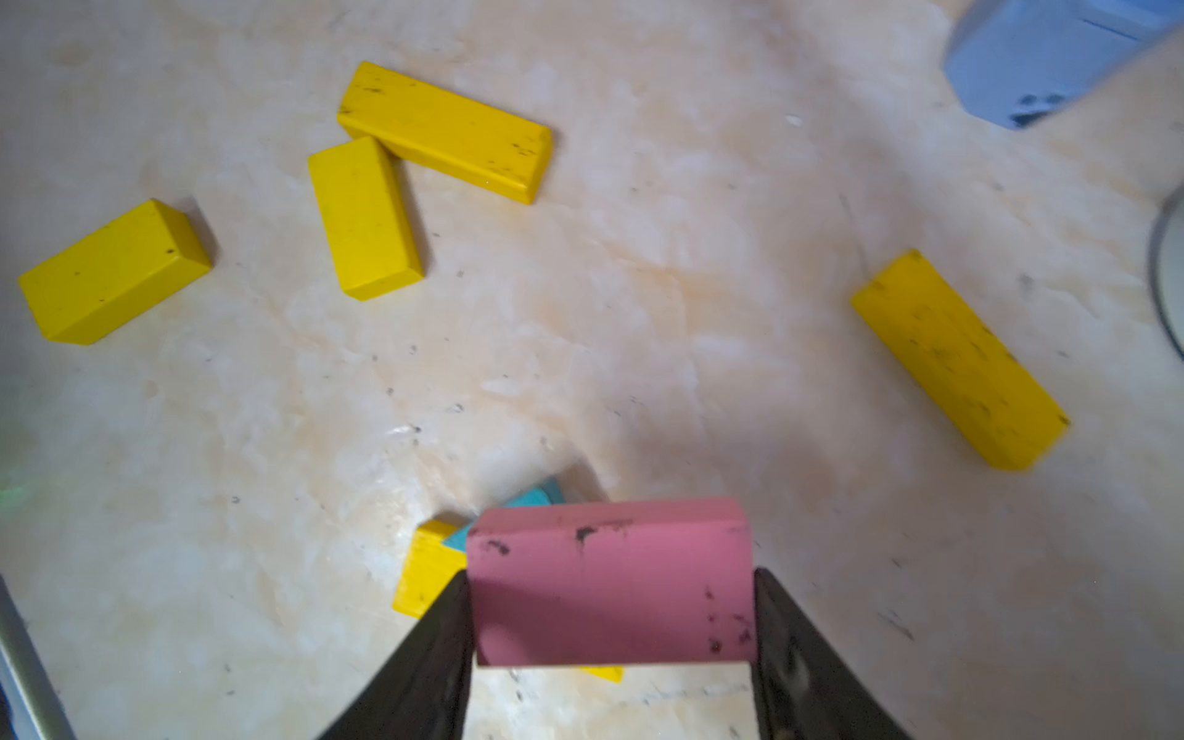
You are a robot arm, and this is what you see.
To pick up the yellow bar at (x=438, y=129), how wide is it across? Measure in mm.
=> 32 millimeters.
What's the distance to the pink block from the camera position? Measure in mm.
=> 87 millimeters.
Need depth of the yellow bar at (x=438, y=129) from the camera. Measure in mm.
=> 183 millimeters.
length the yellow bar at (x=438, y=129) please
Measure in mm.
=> 94 millimeters.
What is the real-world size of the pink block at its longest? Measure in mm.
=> 59 millimeters.
